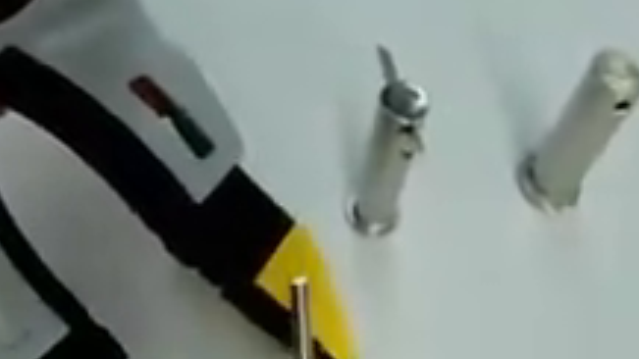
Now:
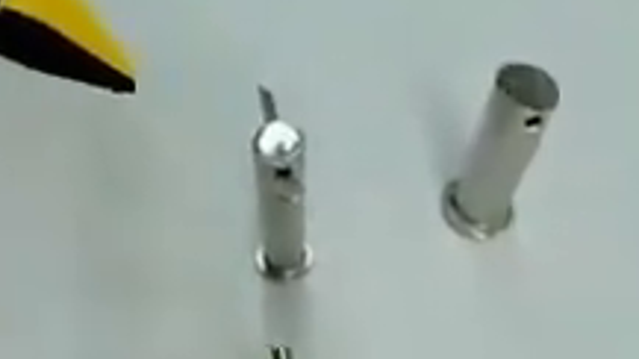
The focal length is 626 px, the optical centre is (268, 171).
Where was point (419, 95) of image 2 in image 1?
[495, 70]
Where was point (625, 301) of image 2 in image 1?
out of view
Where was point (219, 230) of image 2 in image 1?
[306, 182]
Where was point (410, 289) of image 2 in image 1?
[485, 253]
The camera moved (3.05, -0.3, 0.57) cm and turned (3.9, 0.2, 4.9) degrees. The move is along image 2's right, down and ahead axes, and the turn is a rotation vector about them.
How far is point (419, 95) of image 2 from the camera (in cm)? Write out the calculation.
In image 1: (495, 70)
Lens distortion: too large to triangulate
Estimated depth: about 24.8 cm
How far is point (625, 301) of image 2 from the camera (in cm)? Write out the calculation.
In image 1: out of view, so can't triangulate
Estimated depth: about 18.9 cm
